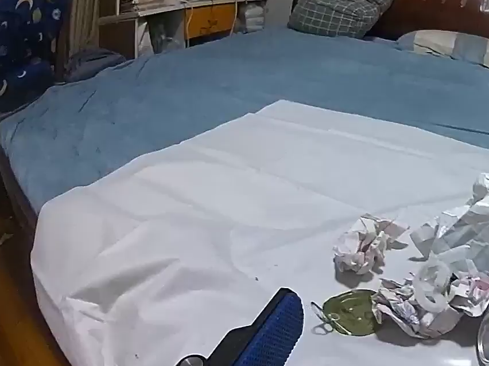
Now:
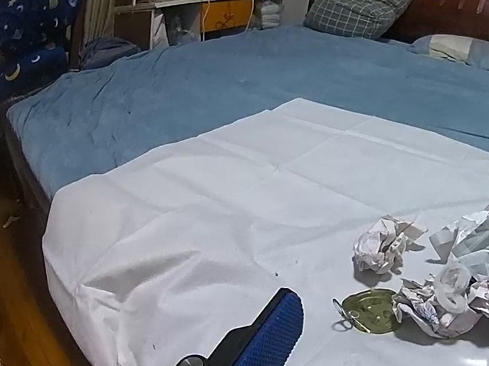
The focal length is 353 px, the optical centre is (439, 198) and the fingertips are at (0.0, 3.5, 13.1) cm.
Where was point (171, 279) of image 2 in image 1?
[152, 288]
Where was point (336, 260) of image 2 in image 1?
[314, 262]
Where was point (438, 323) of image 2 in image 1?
[418, 324]
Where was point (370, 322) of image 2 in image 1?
[351, 324]
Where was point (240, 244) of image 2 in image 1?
[220, 250]
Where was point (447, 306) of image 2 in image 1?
[427, 306]
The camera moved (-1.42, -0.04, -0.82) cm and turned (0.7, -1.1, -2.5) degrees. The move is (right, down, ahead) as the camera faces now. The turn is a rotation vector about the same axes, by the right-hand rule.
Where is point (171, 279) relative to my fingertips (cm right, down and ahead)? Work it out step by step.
Match in image 1: (152, 288)
Lens distortion: too large to triangulate
Estimated depth ≈ 20.6 cm
Right of the camera ≈ -20.3 cm
Down from the camera ≈ 6.2 cm
From the fingertips = (right, down, depth) - fingertips = (-20.3, 6.2, 20.6) - (0.0, 3.5, 13.1) = (-20.3, 2.7, 7.5) cm
Between the fingers? no
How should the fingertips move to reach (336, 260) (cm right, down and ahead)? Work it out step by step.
Match in image 1: (314, 262)
Lens distortion: too large to triangulate
Estimated depth ≈ 32.3 cm
Right of the camera ≈ -9.8 cm
Down from the camera ≈ 6.0 cm
From the fingertips = (right, down, depth) - fingertips = (-9.8, 6.0, 32.3) - (0.0, 3.5, 13.1) = (-9.8, 2.5, 19.2) cm
Between the fingers? no
